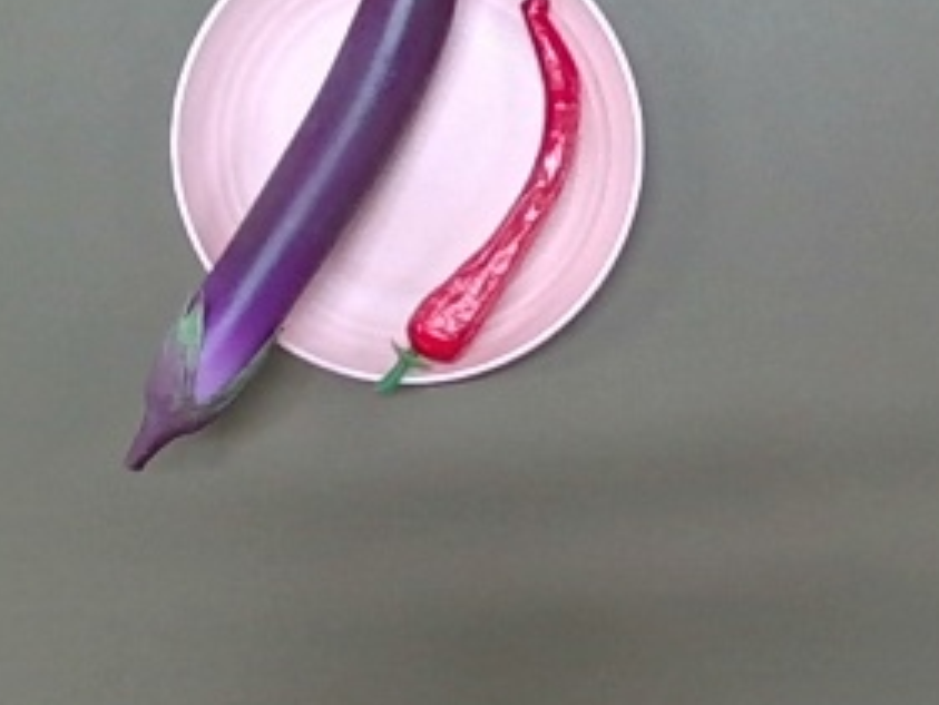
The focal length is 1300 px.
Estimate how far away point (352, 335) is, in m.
0.555
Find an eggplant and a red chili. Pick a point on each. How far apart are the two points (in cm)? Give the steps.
Eggplant: at (222, 335), depth ≈ 51.5 cm
Red chili: at (446, 319), depth ≈ 54.4 cm
Gap across the image ≈ 8.7 cm
Depth gap = 54.4 - 51.5 = 2.9 cm
Total distance = √(gap across the image² + depth gap²) = √(8.7² + 2.9²) = 9.2 cm
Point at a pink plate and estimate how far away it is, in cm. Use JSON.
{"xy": [269, 41], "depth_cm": 54.9}
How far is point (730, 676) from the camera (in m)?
0.583
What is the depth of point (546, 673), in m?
0.585
